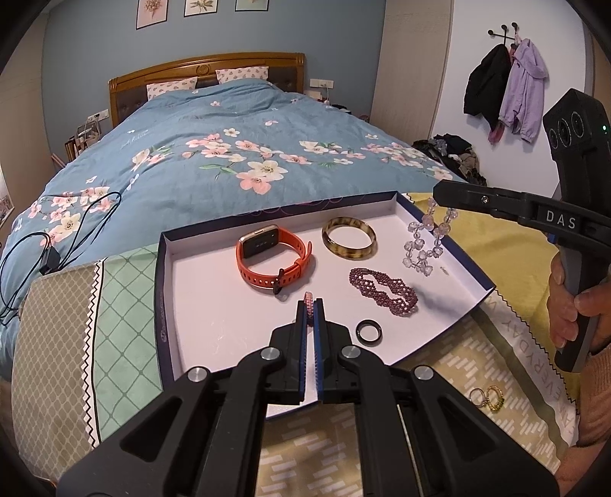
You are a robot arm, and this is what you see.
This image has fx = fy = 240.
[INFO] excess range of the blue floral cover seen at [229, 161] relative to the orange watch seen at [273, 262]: 10.9 inches
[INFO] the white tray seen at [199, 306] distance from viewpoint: 7.2 inches
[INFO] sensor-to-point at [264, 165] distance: 21.2 inches
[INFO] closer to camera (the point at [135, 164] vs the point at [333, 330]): the point at [333, 330]
